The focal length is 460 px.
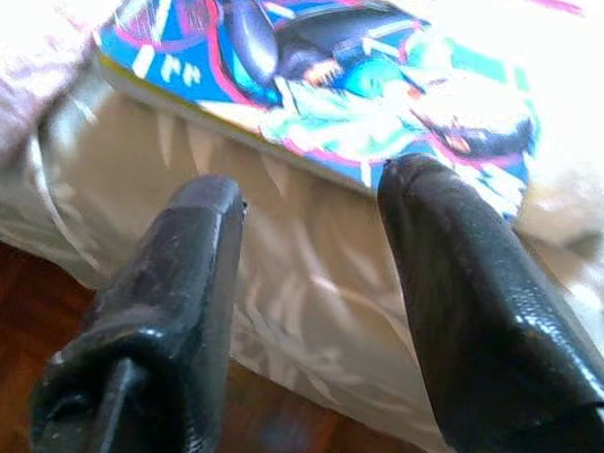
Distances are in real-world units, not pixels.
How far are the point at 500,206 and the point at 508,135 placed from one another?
3.6 centimetres

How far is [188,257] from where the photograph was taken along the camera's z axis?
6.5 cm

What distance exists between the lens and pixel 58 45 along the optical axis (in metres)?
0.230

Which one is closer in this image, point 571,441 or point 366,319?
point 571,441

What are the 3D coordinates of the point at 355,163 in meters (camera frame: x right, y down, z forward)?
(0.023, -0.027, 0.197)

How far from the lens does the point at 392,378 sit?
0.684 ft

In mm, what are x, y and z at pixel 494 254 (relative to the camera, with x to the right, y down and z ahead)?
(26, 4, 62)

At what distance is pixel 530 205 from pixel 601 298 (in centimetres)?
4.8

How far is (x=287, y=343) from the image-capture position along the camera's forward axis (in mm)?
227

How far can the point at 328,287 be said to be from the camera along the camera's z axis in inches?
8.30

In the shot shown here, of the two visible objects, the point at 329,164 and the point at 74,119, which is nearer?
the point at 329,164

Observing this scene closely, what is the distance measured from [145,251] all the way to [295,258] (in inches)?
5.87

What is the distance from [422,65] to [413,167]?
0.142 meters

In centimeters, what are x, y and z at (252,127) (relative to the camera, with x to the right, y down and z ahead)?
(-2.2, -4.4, 20.4)

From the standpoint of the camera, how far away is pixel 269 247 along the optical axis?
0.711 feet

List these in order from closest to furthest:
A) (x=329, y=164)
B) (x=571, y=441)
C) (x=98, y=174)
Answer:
1. (x=571, y=441)
2. (x=329, y=164)
3. (x=98, y=174)

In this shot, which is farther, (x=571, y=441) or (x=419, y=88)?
(x=419, y=88)

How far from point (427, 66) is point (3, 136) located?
0.212m

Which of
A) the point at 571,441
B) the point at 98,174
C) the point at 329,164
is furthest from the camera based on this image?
the point at 98,174

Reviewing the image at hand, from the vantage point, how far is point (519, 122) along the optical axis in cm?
20.1

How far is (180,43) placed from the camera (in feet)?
0.726

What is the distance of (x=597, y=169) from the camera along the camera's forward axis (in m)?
0.196

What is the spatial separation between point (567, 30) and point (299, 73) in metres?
0.136
